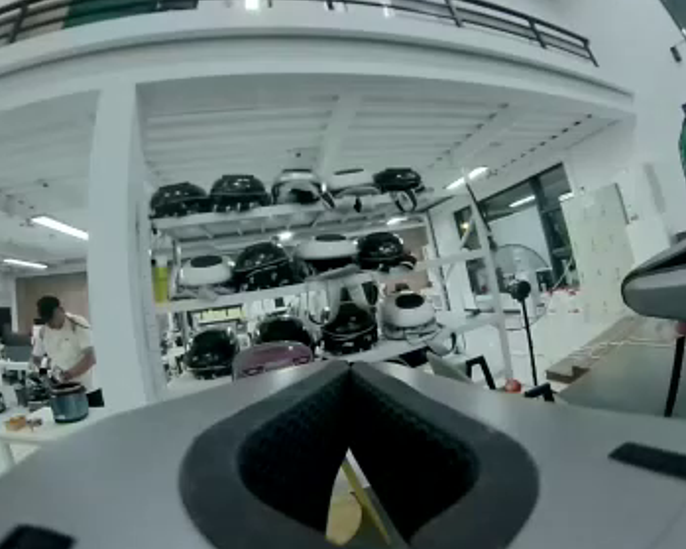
Would you say the point at (372, 268) is behind the point at (346, 138), depth-wise, from the camera's view? Return a boolean.

False

distance from camera to the point at (417, 52), in m? A rough figure will do. Digits only.

1.7

Depth of the rice cooker at (270, 355) from the viewer, in m? A rough figure will do. Digits only.

0.9

Find how much deeper the point at (592, 128) is than the point at (219, 32) in this image. Report lengths in m. A rough figure will do. Digits only.

1.8

From where the camera stands, is the point at (148, 50) or the point at (594, 63) closer?

point at (148, 50)

